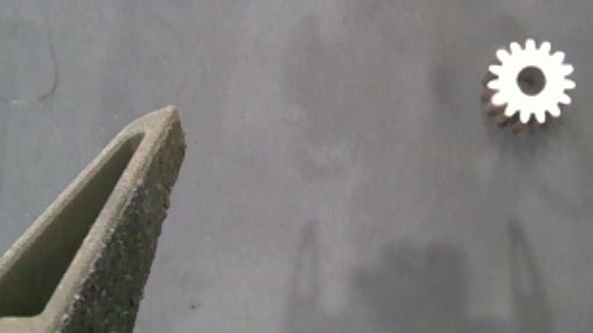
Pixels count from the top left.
How far off is the smaller gear seen at (530, 87) from whoever took this picture? I need it in inches. From the viewpoint of this photo, the smaller gear seen at (530, 87) is 11.9 inches away.
How far off is the spot at (251, 258) from whoever took this picture? I need it in inches. From the viewpoint of this photo, the spot at (251, 258) is 12.8 inches away.
How far off is the spot at (305, 29) from whoever took this picture? I need it in inches. From the viewpoint of this photo, the spot at (305, 29) is 13.2 inches away.
How far off is the spot at (287, 18) from whoever took this picture? I need it in inches. From the viewpoint of this photo, the spot at (287, 18) is 13.3 inches away.
How far off is the spot at (445, 8) from whoever took this picture? I need it in inches. From the viewpoint of this photo, the spot at (445, 8) is 12.8 inches away.
